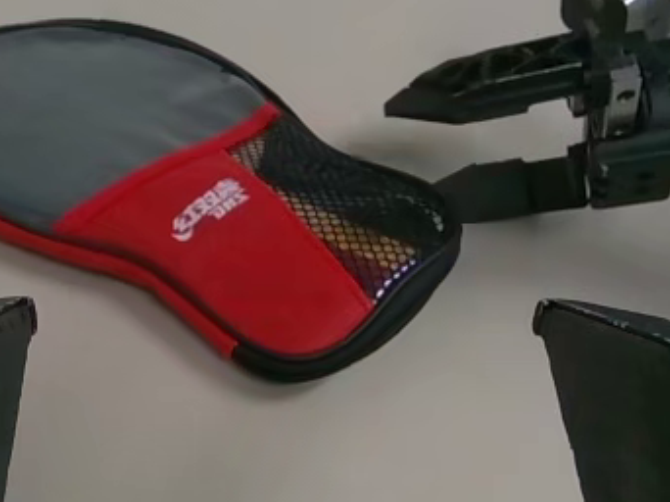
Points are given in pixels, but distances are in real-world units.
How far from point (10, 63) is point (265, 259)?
7.82 inches

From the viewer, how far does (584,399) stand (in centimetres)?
9.9

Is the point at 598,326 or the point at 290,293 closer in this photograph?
the point at 598,326

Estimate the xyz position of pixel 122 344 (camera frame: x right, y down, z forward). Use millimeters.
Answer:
(-82, 36, 290)

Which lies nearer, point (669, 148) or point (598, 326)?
point (598, 326)

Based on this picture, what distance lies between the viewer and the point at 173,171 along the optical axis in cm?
33.7

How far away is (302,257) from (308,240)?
11mm

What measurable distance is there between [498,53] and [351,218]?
9.9 centimetres

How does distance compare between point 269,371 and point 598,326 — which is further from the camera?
point 269,371

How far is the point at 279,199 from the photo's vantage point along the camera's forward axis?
33.5 cm

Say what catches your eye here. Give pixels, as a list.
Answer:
- mesh pocket (353, 204)

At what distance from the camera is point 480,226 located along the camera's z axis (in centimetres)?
37.9

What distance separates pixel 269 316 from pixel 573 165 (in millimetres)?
161

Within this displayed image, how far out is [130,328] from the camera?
296mm

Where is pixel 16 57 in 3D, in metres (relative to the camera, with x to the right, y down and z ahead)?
(-0.173, -0.106, 0.400)

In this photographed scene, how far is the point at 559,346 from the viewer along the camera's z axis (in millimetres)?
106

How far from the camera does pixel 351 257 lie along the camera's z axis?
1.038 feet

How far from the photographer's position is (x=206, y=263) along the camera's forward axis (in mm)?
304
